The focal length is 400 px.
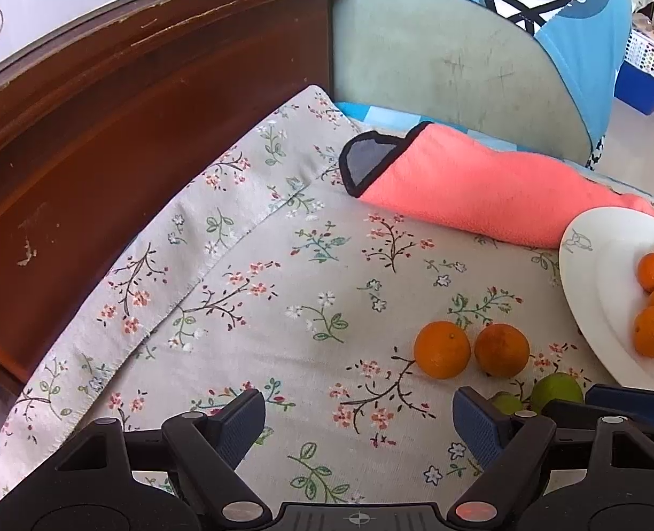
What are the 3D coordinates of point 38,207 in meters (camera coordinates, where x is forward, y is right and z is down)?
(0.190, -0.171, -0.038)

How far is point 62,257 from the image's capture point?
217mm

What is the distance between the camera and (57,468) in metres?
0.063

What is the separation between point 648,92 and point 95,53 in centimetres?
185.4

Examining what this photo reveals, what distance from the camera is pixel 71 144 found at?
0.196 m

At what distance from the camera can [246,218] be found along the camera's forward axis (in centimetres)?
30.8

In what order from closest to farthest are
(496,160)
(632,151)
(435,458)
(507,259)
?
(435,458)
(507,259)
(496,160)
(632,151)

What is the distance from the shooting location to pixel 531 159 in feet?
1.028

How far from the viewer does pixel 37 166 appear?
179 millimetres

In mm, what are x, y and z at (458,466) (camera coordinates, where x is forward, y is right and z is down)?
(176, 66, 101)

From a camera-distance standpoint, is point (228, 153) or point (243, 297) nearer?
point (243, 297)

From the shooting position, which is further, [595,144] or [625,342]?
[595,144]

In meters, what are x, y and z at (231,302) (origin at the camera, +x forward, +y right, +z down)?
(0.256, -0.063, 0.024)

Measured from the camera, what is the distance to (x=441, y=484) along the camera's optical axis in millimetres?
170

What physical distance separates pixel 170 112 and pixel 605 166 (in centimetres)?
114.6

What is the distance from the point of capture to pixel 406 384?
20.9cm

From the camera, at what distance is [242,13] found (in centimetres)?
27.1

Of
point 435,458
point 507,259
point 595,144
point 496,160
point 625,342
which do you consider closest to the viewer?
point 435,458

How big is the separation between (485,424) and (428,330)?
10.5cm

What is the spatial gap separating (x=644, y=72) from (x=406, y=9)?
1.515 m

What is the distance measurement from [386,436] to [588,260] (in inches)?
7.64

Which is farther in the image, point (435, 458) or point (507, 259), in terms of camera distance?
point (507, 259)

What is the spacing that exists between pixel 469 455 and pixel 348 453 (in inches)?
2.48
